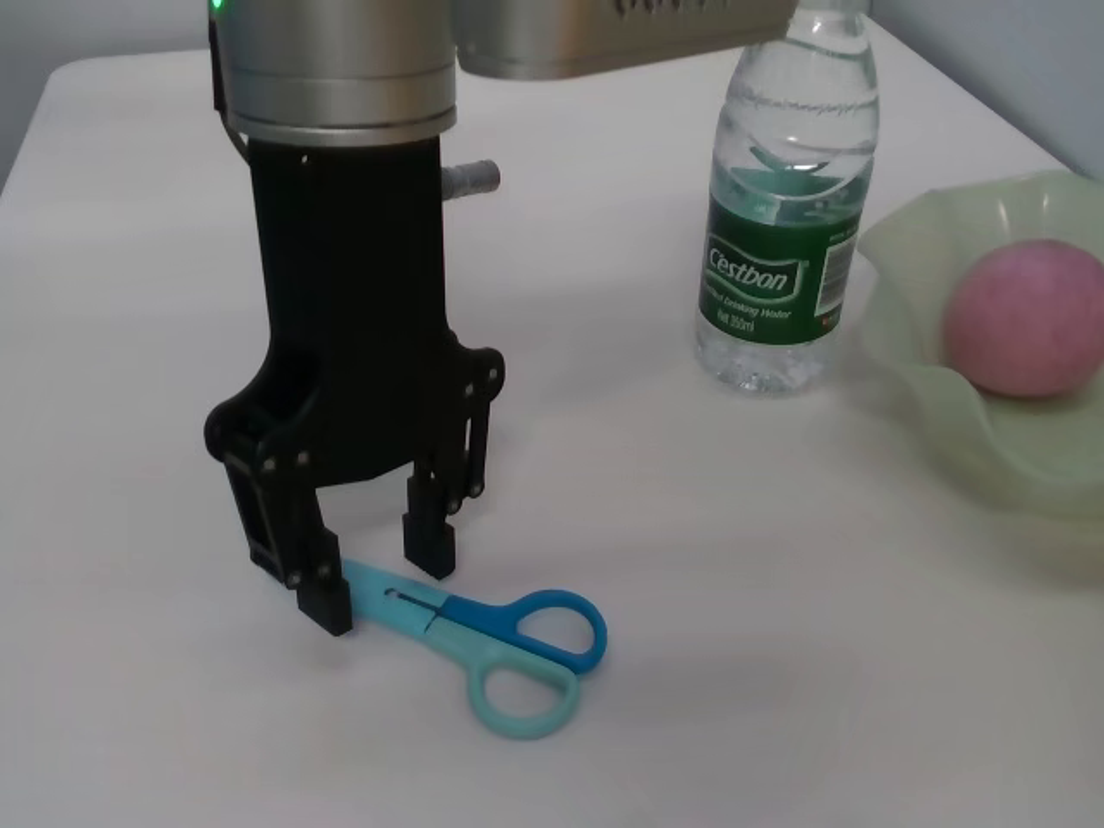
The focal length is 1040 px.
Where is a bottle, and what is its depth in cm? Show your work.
Pixel: (785, 226)
Endpoints: (710, 186), (863, 203)
Apparent size = sqrt((863 - 710)^2 + (203 - 186)^2) = 154 px
Actual size: about 5.7 cm
Depth = focal length * actual size / apparent size = 1040 * 5.7 / 154 = 38.5 cm
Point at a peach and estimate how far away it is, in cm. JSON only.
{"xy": [1030, 318], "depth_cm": 41.1}
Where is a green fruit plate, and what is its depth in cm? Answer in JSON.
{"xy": [966, 433], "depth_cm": 37.8}
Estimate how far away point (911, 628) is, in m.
0.350
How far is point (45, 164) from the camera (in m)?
0.608
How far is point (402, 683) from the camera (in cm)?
33.0
